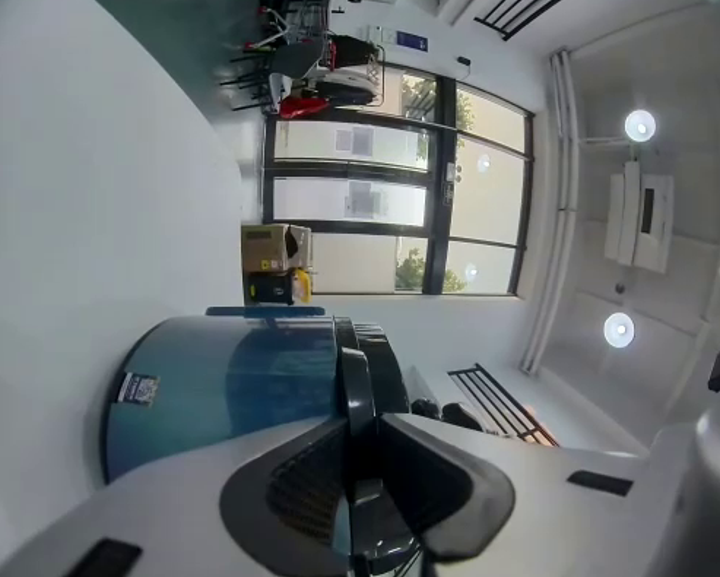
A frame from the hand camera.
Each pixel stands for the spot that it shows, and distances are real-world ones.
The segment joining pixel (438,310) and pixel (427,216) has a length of 1.52 m.
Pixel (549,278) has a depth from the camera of 3.31 m.
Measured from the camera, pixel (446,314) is 3.49 m away.
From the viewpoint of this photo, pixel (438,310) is 3.46 m away.
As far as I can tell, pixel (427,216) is 3.32 m from the camera.
